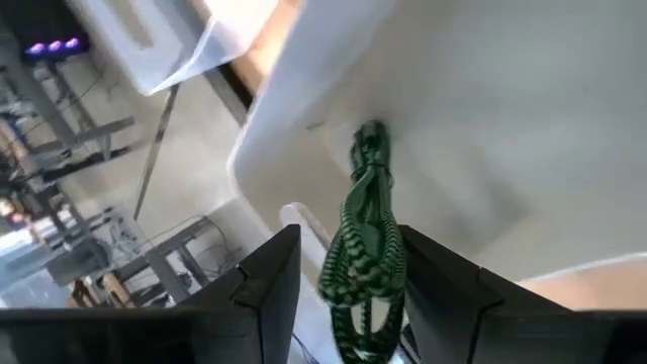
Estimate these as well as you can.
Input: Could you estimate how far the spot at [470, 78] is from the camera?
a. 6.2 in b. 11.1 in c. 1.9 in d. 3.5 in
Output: a
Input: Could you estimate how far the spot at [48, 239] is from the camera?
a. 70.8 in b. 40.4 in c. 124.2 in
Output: c
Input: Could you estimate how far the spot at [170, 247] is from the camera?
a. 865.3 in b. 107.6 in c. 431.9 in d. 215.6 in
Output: b
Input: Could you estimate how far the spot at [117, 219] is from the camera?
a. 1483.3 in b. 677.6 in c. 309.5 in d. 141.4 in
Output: d
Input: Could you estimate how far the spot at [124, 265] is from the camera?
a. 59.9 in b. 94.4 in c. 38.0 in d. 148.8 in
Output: b
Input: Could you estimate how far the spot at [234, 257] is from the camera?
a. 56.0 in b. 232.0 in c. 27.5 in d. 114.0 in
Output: d
